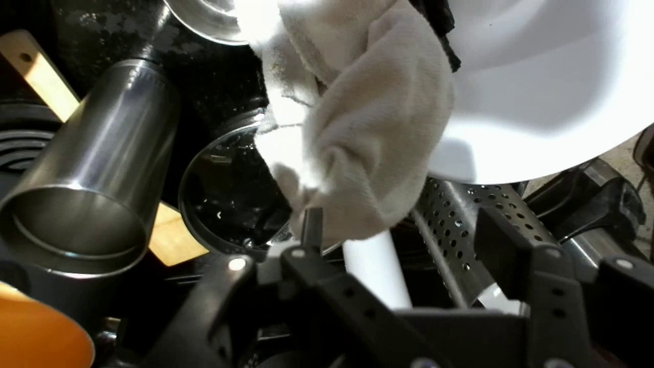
Estimate how far from the lens the towel at <382, 118> is. Tell me briefly.
It's about 16.8 centimetres away.
Distance, the towel at <382, 118> to the bowl at <542, 107>? Tell me briefly.
My estimate is 23.2 centimetres.
How much more remote from the camera is the point at <556, 73> than the point at <405, 161>? Tell me briefly.
14.9 centimetres farther.
60 centimetres — is the bowl at <542, 107> closer than that to the camera? Yes or no?
Yes.
Depth to the point at <193, 265>, please. Tell me briefly.
Looks like 52.0 centimetres.
Checking: how far is the point at <132, 86> from my camera right now? Tell me briefly.
The depth is 30.1 centimetres.
Distance of the point at <13, 92> from the lens? Tell me briefly.
I'd estimate 34.1 centimetres.
Estimate the true distance between the point at <13, 92> and the point at <602, 161>. Tell me briefly.
Approximately 73.0 centimetres.
